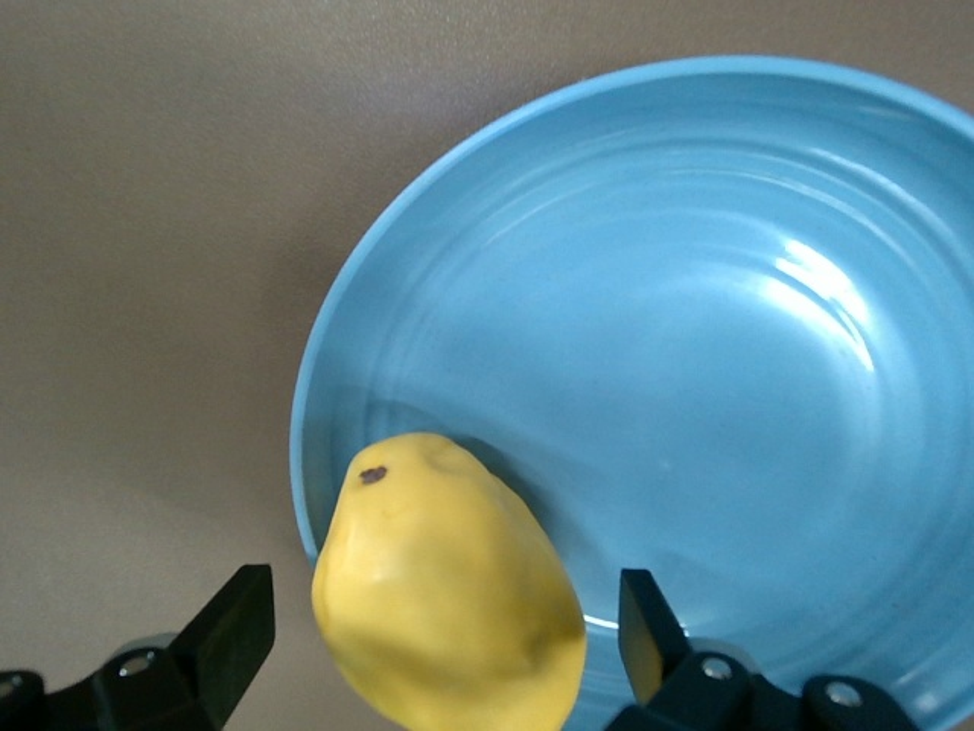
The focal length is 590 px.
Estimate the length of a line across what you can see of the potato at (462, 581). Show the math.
True size ≈ 6.1 cm
Edges: (312, 581), (569, 581)
Apparent size = 569 − 312 = 257 px
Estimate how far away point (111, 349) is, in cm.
17.6
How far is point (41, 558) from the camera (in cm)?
19.8
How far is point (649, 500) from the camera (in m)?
0.169
